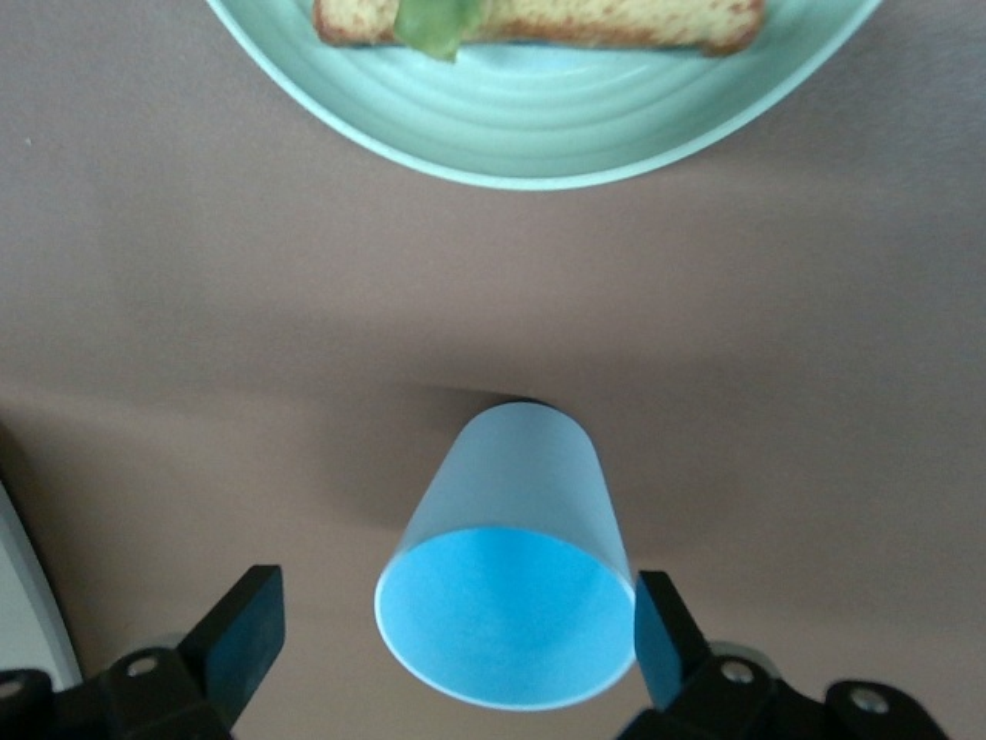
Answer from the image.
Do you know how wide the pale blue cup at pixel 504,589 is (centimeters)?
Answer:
Roughly 6.4 cm.
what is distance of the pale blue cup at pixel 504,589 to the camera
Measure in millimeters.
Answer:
The depth is 223 mm.
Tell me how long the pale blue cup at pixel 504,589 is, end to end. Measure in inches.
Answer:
close to 4.0 in
